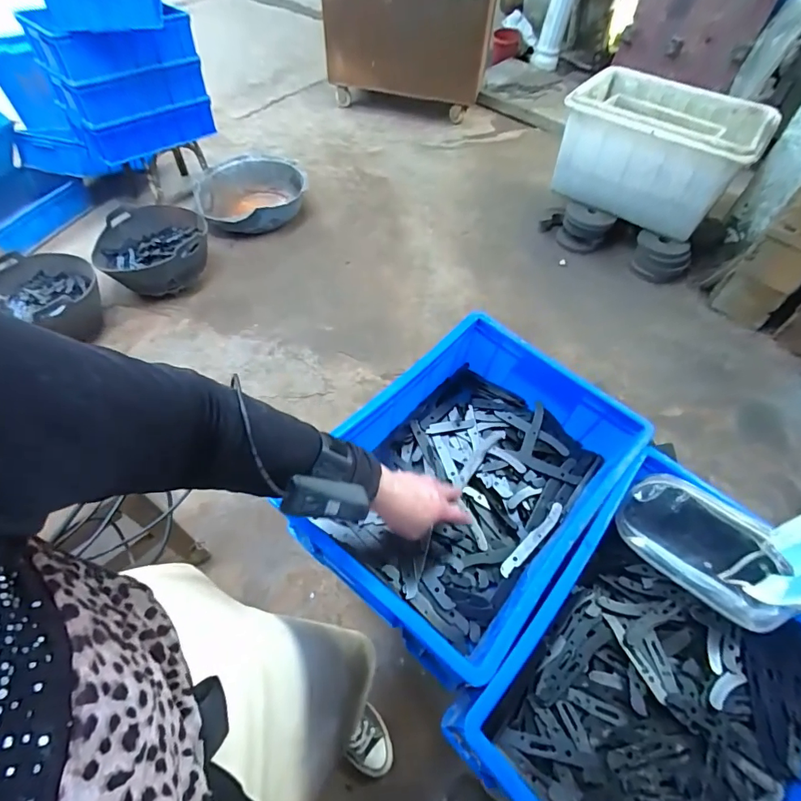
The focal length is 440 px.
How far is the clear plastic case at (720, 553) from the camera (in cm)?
53.4
